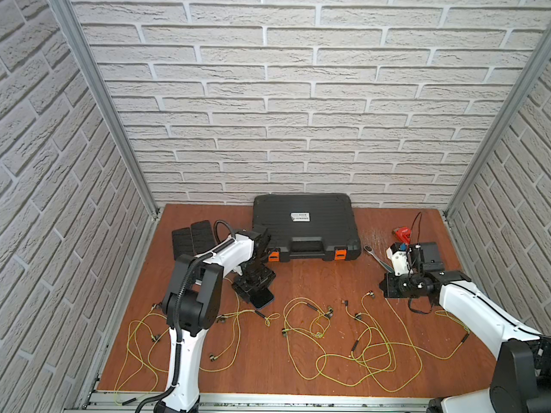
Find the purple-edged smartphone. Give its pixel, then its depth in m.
(182, 245), 1.112 m
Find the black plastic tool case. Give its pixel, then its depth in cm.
(319, 223), 109.9 cm
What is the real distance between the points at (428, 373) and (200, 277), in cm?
67.4
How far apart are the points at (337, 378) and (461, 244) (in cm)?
74.1
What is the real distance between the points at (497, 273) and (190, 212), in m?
1.109
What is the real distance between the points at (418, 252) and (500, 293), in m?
0.468
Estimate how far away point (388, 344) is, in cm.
89.5
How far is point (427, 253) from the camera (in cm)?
70.9
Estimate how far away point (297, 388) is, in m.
0.824
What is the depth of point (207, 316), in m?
0.573
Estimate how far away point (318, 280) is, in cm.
104.0
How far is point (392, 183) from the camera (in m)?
1.182
